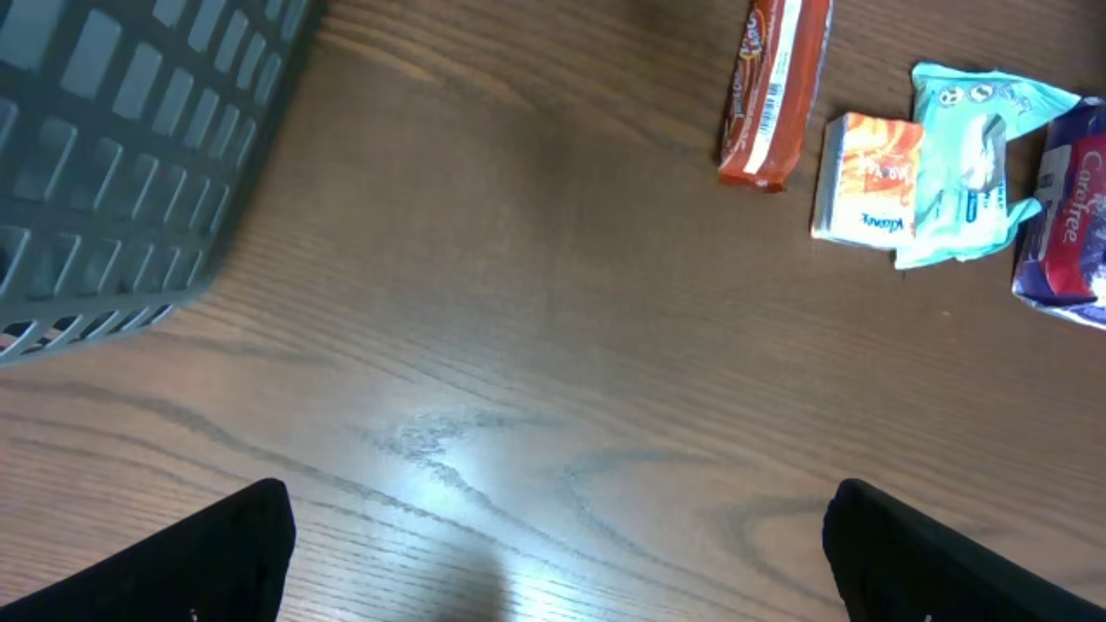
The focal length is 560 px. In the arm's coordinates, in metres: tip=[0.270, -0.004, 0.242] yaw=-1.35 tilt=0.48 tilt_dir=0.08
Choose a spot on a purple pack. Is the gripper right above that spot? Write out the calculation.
Purple pack: pixel (1061, 268)
Spot straight below the gripper: (525, 373)
Gap right in the picture ≈ 0.311 m
Gap up in the picture ≈ 0.066 m
Picture right, in the arm's axes = (cos(yaw), sin(yaw)) = (cos(-1.35), sin(-1.35)) = (0.219, -0.976)
Picture up, in the arm's axes = (-sin(yaw), cos(yaw)) = (0.976, 0.219)
Move = gap right × picture right + gap up × picture up = 0.311 × (0.219, -0.976) + 0.066 × (0.976, 0.219) = (0.133, -0.289) m
Goal = tip + move = (0.270, -0.004) + (0.133, -0.289) = (0.403, -0.293) m
Length of the move = √(0.133² + (-0.289)²) = 0.318 m
Lined up (within 0.02 m)? 0.318 ≥ 0.02, so no
